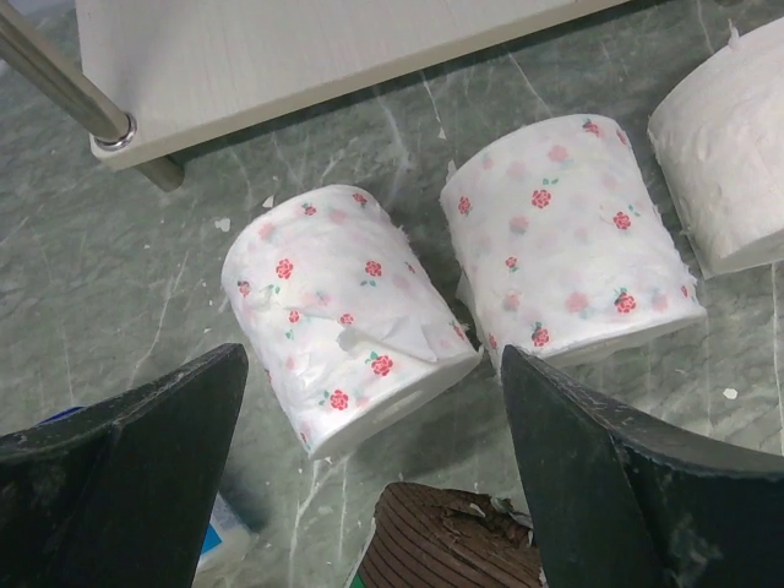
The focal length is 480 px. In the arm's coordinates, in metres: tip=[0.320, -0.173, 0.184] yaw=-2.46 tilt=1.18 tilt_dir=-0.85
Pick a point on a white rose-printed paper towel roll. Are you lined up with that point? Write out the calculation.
White rose-printed paper towel roll: pixel (349, 327)
Spot straight below the gripper: (410, 385)
Error right in the picture ≈ -0.027 m
Error up in the picture ≈ 0.025 m
Picture right, in the arm's axes = (cos(yaw), sin(yaw)) = (cos(-2.46), sin(-2.46)) = (-0.777, -0.630)
Picture up, in the arm's axes = (-sin(yaw), cos(yaw)) = (0.630, -0.777)
Move = error right * picture right + error up * picture up = -0.027 * (-0.777, -0.630) + 0.025 * (0.630, -0.777) = (0.037, -0.002) m
New position = tip + move = (0.320, -0.173) + (0.037, -0.002) = (0.357, -0.175) m
Distance to move = sqrt(0.037^2 + (-0.002)^2) = 0.037 m
Lined up (within 0.02 m)? 0.037 >= 0.02, so no
